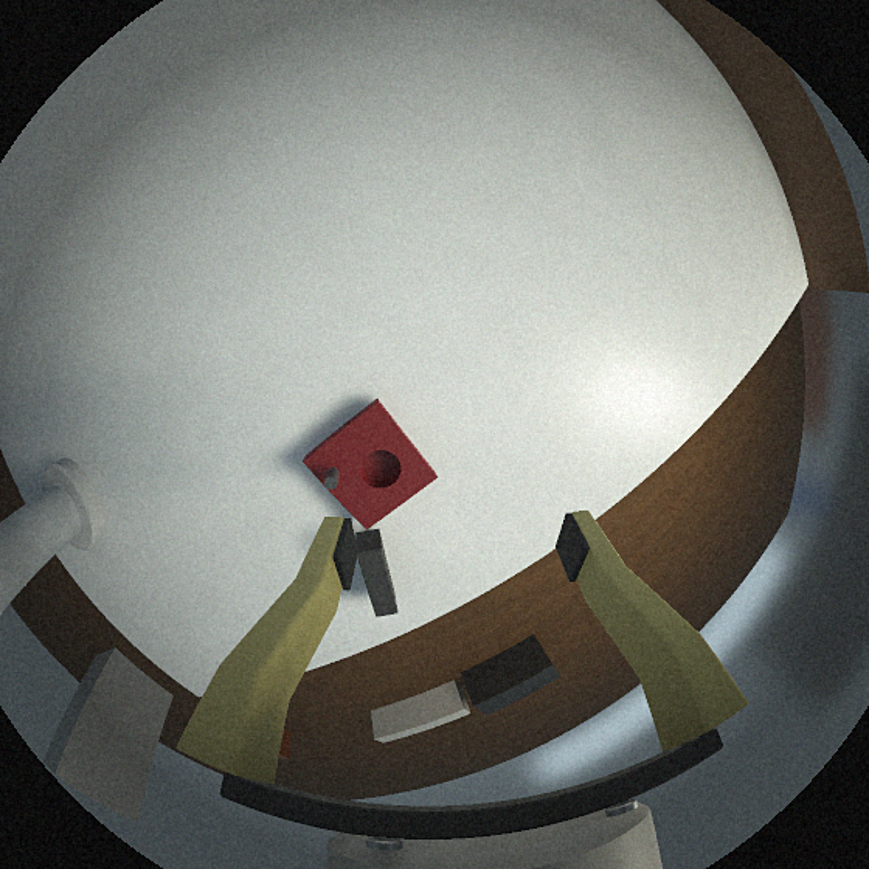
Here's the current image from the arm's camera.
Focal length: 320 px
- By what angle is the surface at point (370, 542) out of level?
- 89 deg
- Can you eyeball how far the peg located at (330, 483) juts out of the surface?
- 17 millimeters
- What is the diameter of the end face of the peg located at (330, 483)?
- 8 millimeters
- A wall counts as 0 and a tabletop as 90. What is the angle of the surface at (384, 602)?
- 89 deg
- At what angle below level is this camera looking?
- 71 deg
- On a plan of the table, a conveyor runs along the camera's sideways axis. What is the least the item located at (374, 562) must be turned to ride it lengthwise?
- 84 deg
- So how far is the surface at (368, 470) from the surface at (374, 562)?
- 64 millimeters
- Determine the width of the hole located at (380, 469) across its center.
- 27 millimeters
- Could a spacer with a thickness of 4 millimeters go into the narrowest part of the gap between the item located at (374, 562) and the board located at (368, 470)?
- Yep
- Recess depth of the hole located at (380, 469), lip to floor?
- 12 millimeters
